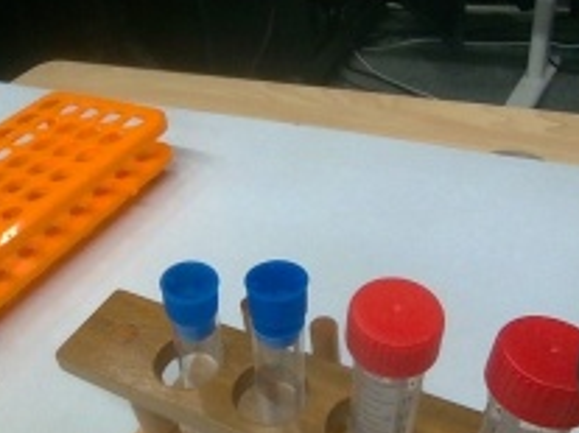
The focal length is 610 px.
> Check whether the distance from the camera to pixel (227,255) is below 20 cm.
no
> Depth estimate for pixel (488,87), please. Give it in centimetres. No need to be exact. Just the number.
177
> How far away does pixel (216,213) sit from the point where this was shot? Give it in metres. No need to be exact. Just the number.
0.39
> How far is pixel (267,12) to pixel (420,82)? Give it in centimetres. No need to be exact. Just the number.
52
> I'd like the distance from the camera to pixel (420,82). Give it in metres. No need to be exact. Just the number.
1.85
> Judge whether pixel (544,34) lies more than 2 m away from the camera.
no
